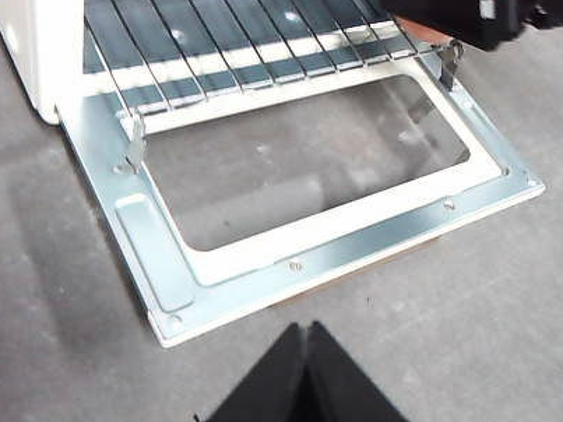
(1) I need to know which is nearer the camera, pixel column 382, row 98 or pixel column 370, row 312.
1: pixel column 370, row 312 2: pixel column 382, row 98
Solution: 1
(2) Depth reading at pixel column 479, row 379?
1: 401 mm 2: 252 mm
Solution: 1
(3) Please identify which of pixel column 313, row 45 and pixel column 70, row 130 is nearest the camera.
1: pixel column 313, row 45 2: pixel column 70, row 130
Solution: 2
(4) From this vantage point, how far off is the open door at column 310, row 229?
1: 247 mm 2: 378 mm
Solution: 2
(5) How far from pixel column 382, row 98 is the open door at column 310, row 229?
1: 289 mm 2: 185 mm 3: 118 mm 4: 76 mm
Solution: 2
